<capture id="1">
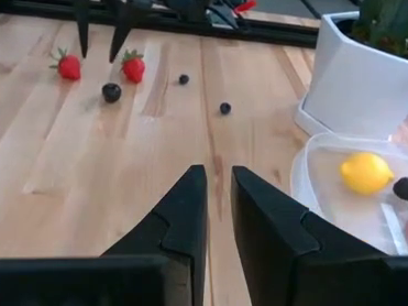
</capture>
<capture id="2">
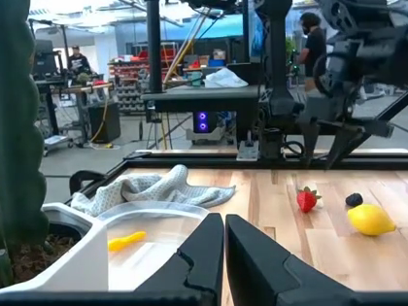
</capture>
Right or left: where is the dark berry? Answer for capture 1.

left

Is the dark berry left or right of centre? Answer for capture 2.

right

